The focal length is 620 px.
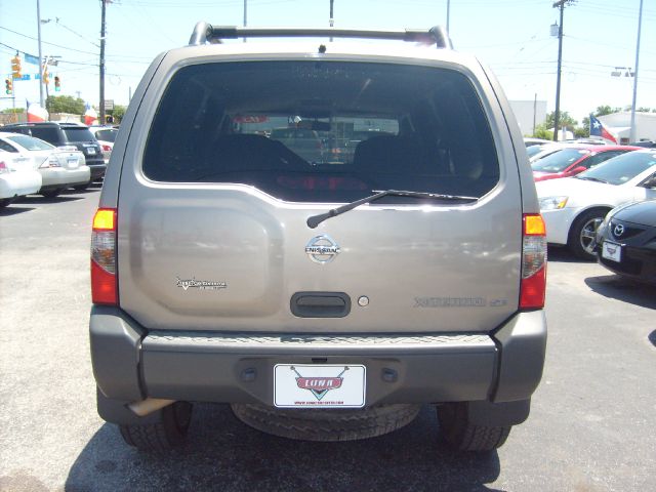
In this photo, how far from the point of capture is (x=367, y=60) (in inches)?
101

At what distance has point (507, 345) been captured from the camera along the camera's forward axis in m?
2.39

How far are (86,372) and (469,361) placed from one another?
2.82m

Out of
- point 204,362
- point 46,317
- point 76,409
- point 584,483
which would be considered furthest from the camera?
point 46,317

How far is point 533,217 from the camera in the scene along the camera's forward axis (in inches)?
97.2

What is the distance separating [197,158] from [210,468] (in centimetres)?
148

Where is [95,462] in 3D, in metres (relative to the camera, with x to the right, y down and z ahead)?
(-1.12, 1.05, 3.01)

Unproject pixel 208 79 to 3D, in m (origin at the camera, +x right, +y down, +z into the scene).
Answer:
(-0.50, -0.69, 2.59)

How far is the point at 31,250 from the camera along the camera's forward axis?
8.46m

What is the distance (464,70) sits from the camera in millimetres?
2578

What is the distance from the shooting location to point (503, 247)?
2.41m

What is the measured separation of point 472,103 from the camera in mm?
2605

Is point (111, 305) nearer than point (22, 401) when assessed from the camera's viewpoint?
Yes

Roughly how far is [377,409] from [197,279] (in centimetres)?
105

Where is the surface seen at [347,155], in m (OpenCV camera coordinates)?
(0.09, -0.39, 2.69)

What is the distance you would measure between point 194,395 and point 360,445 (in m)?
1.16

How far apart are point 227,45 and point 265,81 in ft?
0.70

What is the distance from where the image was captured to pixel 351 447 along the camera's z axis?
10.5 ft

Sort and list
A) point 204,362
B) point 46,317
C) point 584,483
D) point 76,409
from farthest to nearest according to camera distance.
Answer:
point 46,317
point 76,409
point 584,483
point 204,362

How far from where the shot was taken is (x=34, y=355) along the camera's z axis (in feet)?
14.6

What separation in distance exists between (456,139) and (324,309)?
3.04 ft

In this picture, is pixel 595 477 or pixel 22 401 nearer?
pixel 595 477

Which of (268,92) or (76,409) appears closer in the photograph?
(268,92)
